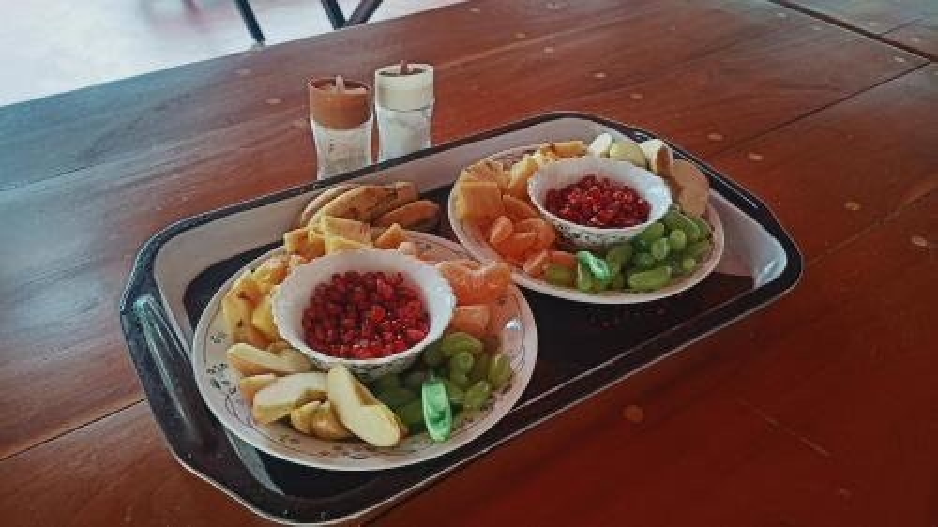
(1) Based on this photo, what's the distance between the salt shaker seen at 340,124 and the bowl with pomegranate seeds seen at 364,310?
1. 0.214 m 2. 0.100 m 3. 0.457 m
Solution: 1. 0.214 m
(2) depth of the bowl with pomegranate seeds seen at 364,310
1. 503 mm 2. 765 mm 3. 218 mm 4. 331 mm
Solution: 2. 765 mm
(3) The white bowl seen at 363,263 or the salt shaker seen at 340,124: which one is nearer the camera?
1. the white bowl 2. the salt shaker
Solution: 1. the white bowl
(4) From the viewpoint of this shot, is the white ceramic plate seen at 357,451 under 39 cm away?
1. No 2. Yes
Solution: 1. No
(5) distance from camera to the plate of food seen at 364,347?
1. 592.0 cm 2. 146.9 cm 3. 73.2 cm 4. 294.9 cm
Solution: 3. 73.2 cm
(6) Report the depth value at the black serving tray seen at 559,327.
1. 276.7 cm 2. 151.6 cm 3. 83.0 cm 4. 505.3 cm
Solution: 3. 83.0 cm
